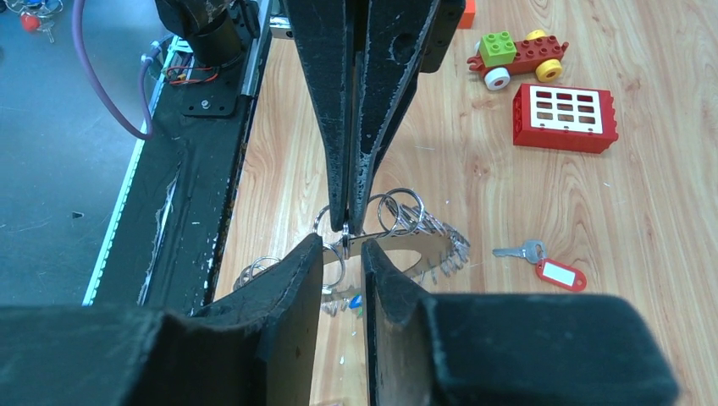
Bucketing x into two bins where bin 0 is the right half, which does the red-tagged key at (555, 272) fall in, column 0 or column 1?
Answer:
Column 0.
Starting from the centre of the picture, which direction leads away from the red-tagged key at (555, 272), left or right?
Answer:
Left.
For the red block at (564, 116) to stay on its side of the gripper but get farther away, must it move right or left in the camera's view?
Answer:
Right.
